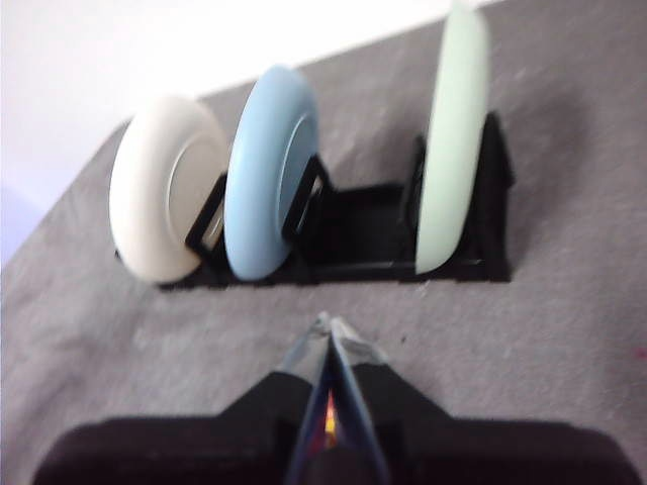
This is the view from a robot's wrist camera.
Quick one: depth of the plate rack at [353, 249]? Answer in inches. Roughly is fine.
18 inches

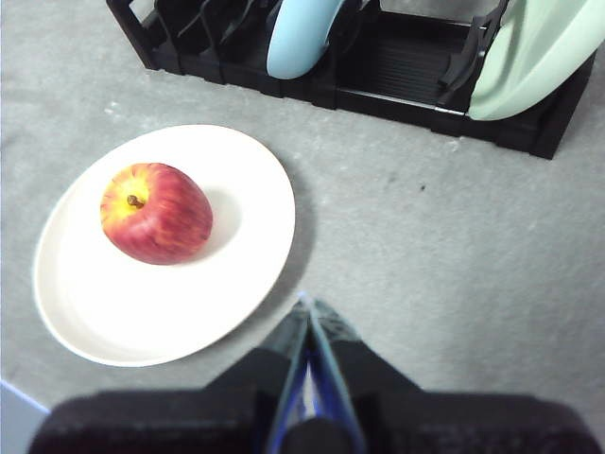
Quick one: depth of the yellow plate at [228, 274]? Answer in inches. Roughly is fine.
12 inches

